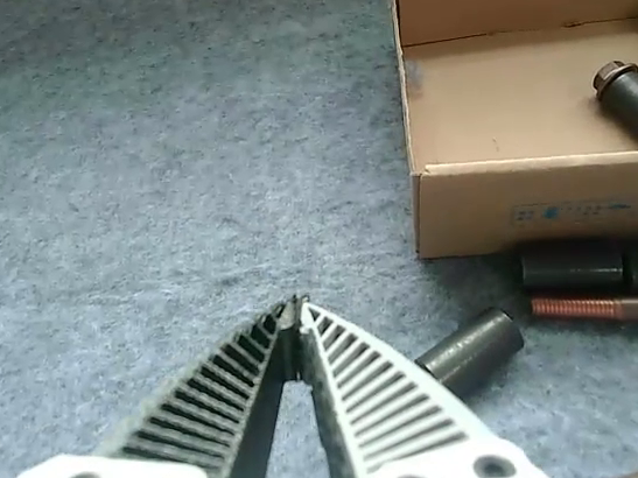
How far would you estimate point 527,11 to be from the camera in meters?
0.276

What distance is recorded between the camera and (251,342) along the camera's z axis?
0.365 feet

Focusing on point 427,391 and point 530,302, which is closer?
point 427,391

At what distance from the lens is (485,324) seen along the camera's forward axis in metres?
0.180

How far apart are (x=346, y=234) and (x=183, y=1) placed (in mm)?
243

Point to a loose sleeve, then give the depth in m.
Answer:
(468,350), 0.177 m

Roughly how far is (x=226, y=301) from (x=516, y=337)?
0.376ft

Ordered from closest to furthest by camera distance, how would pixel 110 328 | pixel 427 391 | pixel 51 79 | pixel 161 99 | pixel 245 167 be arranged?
pixel 427 391, pixel 110 328, pixel 245 167, pixel 161 99, pixel 51 79

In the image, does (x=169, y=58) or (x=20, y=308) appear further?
(x=169, y=58)

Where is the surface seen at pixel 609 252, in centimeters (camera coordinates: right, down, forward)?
(10.4, 0.5, 18.7)

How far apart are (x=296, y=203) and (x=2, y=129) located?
0.201 metres

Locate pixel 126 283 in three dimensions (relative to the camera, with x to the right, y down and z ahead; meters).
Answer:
(-0.086, 0.020, 0.238)

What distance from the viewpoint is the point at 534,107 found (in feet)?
0.827

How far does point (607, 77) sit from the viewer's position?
230 mm

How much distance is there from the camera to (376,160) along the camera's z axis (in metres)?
0.254

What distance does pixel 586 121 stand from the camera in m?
0.241

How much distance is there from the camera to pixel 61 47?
366mm

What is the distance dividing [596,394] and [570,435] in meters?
0.017
